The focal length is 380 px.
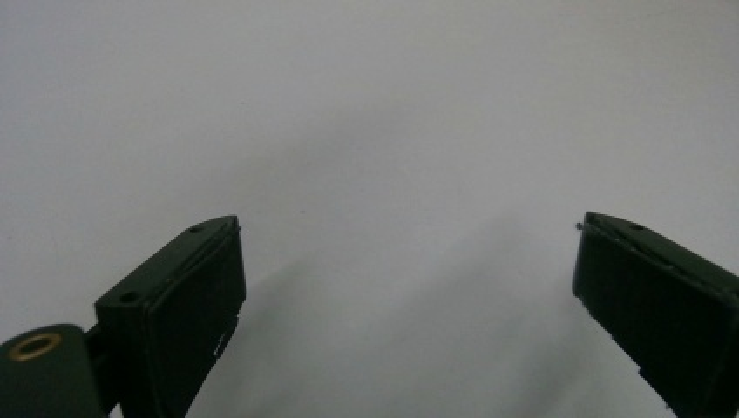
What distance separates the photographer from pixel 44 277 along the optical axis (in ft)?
0.386

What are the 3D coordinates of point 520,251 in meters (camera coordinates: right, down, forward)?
(0.050, 0.014, 0.125)

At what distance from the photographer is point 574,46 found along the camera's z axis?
17.7 centimetres

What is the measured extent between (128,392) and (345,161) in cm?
10.0

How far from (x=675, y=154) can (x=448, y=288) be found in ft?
0.356

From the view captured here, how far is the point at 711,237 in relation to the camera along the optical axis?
128 mm

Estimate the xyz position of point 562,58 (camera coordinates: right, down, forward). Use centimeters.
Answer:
(8.8, -6.9, 17.2)

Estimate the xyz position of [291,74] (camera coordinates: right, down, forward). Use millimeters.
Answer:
(-34, -59, 165)

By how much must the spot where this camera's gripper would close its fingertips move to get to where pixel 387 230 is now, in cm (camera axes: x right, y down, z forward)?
(-0.4, 0.0, 1.4)

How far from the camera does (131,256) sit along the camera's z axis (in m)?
0.122

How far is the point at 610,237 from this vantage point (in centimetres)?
7.5

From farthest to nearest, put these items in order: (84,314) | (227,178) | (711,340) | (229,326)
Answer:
(227,178), (84,314), (229,326), (711,340)

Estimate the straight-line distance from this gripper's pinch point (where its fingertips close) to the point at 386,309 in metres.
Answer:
0.023

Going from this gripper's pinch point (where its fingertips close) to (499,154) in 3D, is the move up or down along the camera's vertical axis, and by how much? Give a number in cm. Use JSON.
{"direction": "up", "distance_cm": 2.9}

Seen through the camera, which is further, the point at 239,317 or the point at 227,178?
the point at 227,178

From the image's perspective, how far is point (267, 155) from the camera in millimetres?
143

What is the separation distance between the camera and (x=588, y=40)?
0.588ft

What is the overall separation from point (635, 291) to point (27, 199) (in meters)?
0.182

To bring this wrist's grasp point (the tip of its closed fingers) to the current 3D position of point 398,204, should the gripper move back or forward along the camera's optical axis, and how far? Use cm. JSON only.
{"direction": "forward", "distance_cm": 1.9}

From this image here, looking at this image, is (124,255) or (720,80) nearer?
(124,255)

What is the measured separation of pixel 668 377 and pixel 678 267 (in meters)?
0.020

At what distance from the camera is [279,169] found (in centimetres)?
13.9

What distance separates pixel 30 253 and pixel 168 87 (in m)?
0.080

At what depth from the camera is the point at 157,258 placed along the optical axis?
7.0cm

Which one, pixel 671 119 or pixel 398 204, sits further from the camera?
pixel 671 119

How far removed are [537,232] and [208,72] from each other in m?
0.149

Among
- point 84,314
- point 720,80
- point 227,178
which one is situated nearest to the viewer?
point 84,314
